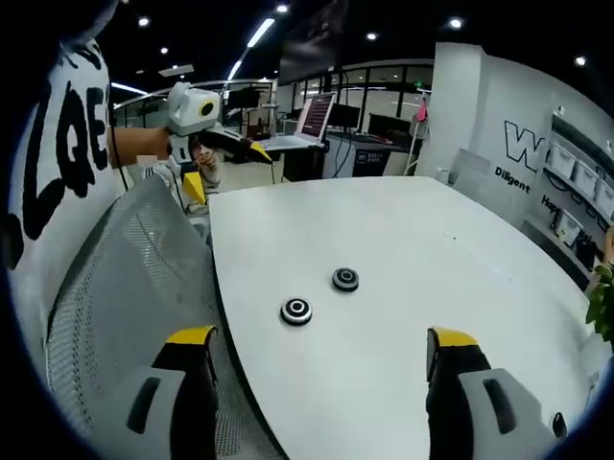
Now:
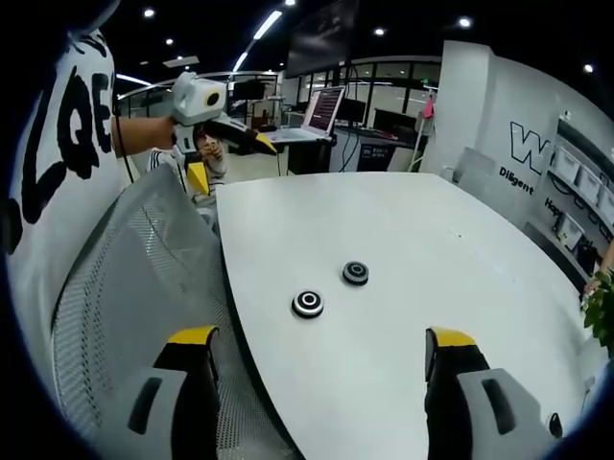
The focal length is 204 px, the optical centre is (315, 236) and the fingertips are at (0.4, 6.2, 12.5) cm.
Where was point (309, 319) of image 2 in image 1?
[297, 326]
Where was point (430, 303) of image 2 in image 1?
[423, 305]
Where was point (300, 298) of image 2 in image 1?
[288, 306]
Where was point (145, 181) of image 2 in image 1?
[139, 190]
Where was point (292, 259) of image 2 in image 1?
[282, 266]
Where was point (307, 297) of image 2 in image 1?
[295, 305]
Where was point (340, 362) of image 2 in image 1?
[329, 369]
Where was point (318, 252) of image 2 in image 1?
[308, 259]
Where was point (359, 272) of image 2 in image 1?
[348, 279]
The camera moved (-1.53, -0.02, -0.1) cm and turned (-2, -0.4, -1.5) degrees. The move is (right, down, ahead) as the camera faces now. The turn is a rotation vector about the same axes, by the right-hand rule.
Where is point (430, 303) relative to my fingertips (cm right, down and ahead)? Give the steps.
Match in image 1: (423, 305)
Lens distortion: too large to triangulate
Depth ≈ 29.5 cm
Right of the camera ≈ 19.6 cm
Down from the camera ≈ 11.5 cm
From the fingertips = (right, down, depth) - fingertips = (19.6, 11.5, 29.5) - (0.4, 6.2, 12.5) = (19.2, 5.3, 17.0) cm
If I closed now, would that point be between the fingertips? no
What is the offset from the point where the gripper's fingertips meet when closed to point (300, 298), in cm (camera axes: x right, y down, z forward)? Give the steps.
Match in image 1: (288, 306)
Lens distortion: small
With the camera's turn undone = (288, 306) rotated by (2, 0.4, 1.5) degrees = (288, 297)
Parallax in x = 288 - 300 = -12 px
Pixels from centre = 288 - 315 = -27 px
Depth = (focal length * move right - pixels from centre * move ahead) / parallax = (204 * (-1.53) - (-27) * (-0.1)) / (-12) = (-312.12 - 2.7) / (-12) = -314.82 / (-12) = 26.2 cm
Right of the camera ≈ -2.0 cm
Down from the camera ≈ 8.3 cm
From the fingertips = (right, down, depth) - fingertips = (-2.0, 8.3, 26.2) - (0.4, 6.2, 12.5) = (-2.4, 2.1, 13.7) cm
If I closed now, would that point be between the fingertips? no
